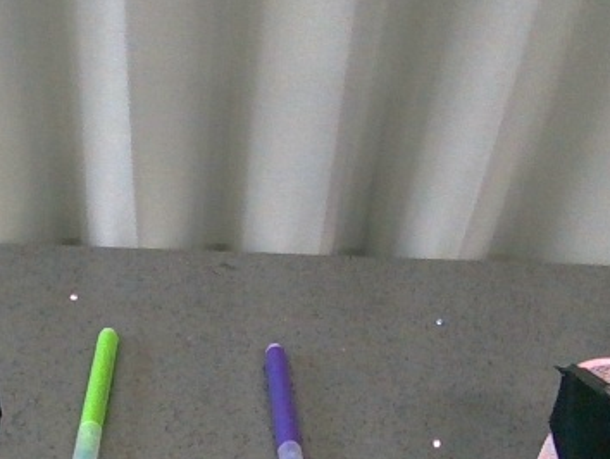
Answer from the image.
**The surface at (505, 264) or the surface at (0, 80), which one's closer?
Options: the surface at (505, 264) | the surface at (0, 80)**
the surface at (0, 80)

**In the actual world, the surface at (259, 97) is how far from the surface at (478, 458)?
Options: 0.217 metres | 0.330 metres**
0.330 metres

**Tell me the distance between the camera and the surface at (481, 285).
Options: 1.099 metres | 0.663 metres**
0.663 metres

